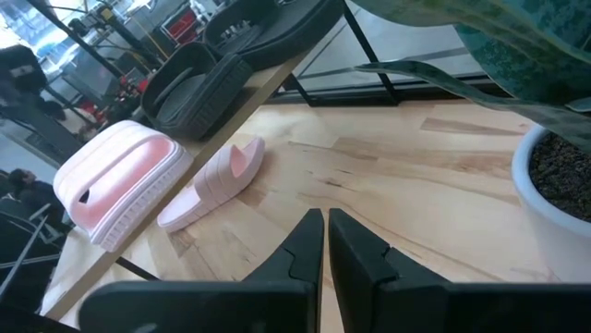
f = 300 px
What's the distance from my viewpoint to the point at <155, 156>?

It's about 10.1 inches away.

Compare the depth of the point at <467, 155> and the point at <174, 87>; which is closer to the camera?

The point at <467, 155> is in front.

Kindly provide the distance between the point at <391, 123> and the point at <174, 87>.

10.8 inches or so.

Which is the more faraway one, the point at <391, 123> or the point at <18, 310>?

Probably the point at <391, 123>.

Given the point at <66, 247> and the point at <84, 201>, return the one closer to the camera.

The nearer one is the point at <84, 201>.

